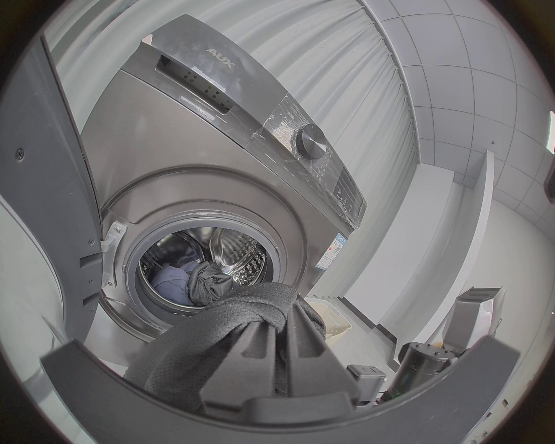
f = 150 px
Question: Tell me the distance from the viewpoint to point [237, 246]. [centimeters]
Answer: 58.8 cm

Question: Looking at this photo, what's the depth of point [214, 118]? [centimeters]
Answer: 16.8 cm

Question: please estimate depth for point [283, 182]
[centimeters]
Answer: 25.6 cm

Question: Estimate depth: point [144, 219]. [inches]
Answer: 7.0 in

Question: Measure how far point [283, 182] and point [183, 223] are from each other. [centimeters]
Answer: 17.5 cm

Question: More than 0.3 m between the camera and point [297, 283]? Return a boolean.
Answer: True

